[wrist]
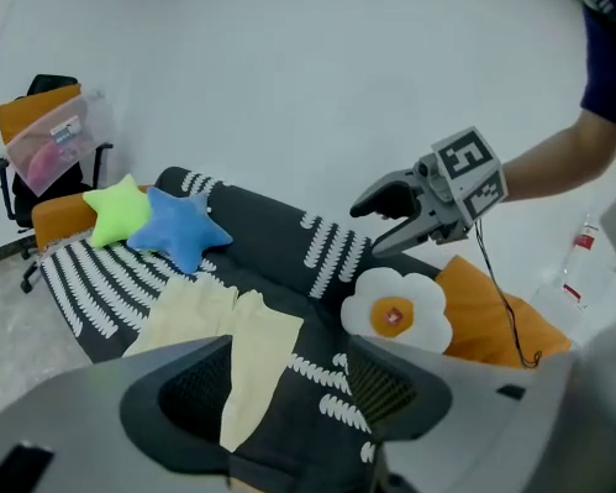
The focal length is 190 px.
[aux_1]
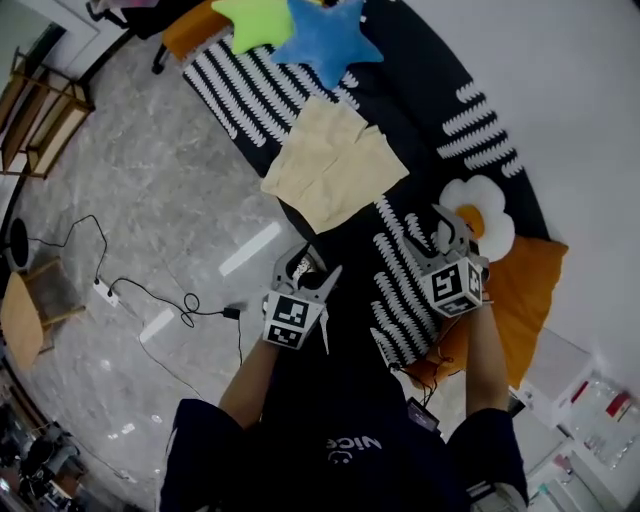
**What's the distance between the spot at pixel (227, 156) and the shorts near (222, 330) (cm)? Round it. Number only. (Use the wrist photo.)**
70

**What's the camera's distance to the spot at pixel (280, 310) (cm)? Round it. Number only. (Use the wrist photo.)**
57

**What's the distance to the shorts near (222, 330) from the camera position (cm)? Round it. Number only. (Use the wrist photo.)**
41

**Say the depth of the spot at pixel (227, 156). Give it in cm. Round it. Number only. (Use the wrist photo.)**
72

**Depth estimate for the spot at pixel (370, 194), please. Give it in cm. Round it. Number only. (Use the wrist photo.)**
27

